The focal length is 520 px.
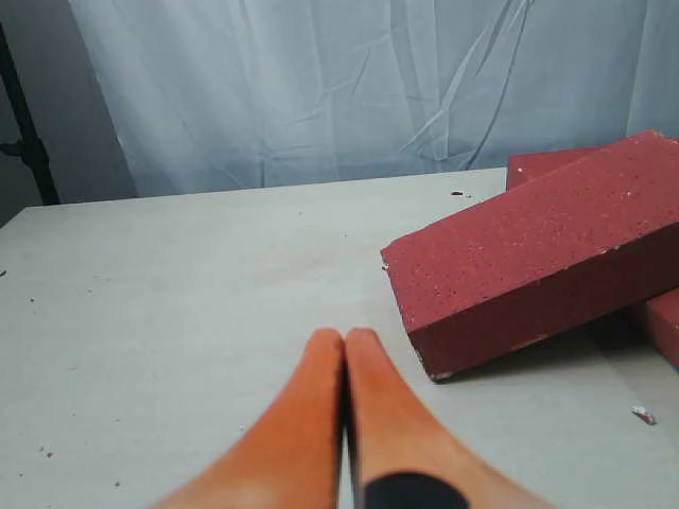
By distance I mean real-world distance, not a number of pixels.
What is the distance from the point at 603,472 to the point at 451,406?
0.304 feet

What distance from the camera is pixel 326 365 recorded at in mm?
97

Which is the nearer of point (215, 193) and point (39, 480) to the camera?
point (39, 480)

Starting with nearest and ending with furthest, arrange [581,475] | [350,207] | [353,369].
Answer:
[353,369], [581,475], [350,207]

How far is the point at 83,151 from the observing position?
0.75 meters

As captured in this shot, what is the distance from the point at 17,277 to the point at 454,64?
570 mm

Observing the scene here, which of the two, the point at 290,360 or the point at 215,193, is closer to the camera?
the point at 290,360

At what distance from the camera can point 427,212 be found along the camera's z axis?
601mm

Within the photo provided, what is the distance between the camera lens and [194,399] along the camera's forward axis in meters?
0.38

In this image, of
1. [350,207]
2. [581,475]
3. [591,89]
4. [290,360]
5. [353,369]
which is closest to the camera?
[353,369]

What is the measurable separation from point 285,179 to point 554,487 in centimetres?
54.5

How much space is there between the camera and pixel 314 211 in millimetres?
628

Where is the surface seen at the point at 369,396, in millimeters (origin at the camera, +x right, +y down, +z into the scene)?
(5, 27, 86)

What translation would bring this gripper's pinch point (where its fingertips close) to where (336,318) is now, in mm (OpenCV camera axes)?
(-3, 43, 324)

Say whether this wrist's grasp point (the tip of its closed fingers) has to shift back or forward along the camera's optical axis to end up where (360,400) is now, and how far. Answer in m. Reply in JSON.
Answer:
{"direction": "back", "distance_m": 0.034}

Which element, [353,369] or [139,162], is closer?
[353,369]

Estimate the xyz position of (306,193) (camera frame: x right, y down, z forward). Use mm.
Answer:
(-42, -48, 677)

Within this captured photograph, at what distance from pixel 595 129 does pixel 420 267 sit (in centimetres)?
47.7

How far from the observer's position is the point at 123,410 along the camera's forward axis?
1.225 feet

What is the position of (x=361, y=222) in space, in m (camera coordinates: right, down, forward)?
(0.026, -0.010, 0.594)

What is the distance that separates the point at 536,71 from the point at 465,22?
0.391 feet

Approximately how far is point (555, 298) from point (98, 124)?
2.080 feet

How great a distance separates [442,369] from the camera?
367 mm

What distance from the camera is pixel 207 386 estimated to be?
1.272 feet

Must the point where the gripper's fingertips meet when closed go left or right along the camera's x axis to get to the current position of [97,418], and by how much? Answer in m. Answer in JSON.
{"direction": "left", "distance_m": 0.171}

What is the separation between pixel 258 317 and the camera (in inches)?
17.87

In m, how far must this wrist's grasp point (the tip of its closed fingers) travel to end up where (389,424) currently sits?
0.04
